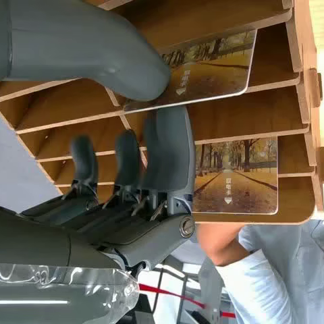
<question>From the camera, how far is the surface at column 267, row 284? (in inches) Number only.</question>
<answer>20.2</answer>
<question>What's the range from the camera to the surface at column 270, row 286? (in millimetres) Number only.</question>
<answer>515</answer>
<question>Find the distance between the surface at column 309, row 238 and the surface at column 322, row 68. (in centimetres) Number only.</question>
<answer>45.4</answer>
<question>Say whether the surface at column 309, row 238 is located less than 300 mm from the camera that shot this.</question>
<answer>Nope</answer>
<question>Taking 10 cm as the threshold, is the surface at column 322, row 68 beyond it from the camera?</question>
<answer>Yep</answer>
